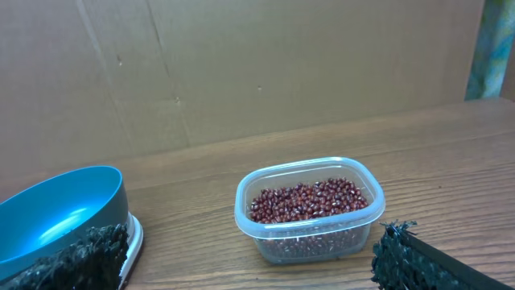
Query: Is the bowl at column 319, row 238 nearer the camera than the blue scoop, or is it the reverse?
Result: The bowl.
